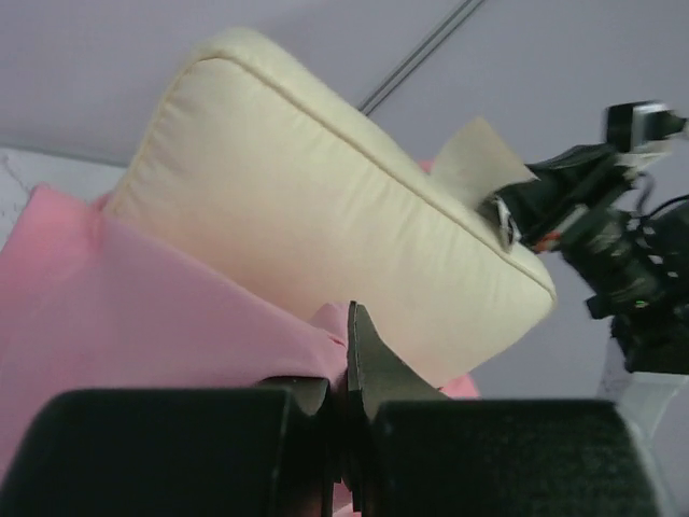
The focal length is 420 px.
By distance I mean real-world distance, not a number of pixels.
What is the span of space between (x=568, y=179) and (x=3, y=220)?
71.0cm

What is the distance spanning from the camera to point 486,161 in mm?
340

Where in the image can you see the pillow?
(324, 215)

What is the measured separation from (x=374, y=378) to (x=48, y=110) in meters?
0.799

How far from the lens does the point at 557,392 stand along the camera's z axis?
802mm

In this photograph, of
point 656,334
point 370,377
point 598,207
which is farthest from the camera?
point 656,334

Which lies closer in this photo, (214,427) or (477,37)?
(214,427)

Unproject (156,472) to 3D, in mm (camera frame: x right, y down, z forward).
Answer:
(-14, 16, 31)

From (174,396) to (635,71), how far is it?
0.933 meters

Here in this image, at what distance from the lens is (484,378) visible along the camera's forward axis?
879mm

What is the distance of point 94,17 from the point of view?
57.7 cm

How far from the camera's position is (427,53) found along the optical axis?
0.937 m

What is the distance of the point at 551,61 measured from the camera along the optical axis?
807mm

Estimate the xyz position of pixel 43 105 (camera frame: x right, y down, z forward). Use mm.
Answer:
(-479, -243, 651)

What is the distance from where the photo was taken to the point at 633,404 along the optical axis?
17.00 inches

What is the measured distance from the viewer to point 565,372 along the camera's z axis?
31.17 inches

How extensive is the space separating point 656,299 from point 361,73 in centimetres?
76.2

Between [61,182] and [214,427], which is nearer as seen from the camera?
[214,427]
